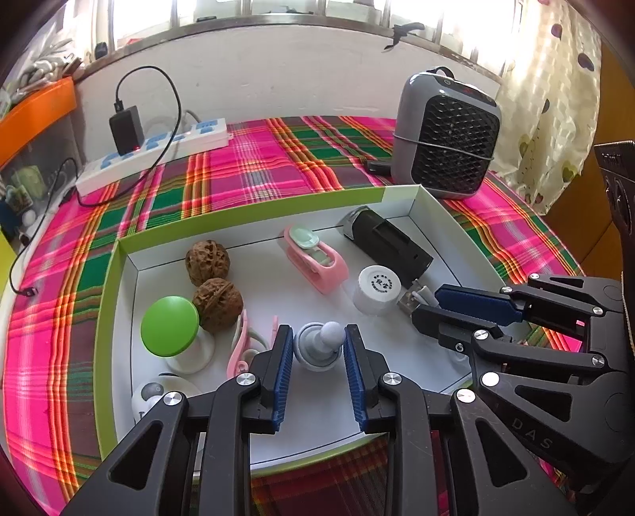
the white round cap at (378, 289) real width = 2.5 centimeters
front-most of the white round cap at (378, 289), the grey fan heater = the white round cap
distance from camera to the pink plastic clip at (325, 278) = 14.0 centimeters
measured distance the pink plastic clip at (325, 278) to the grey fan heater at (448, 124) = 18.0 centimeters
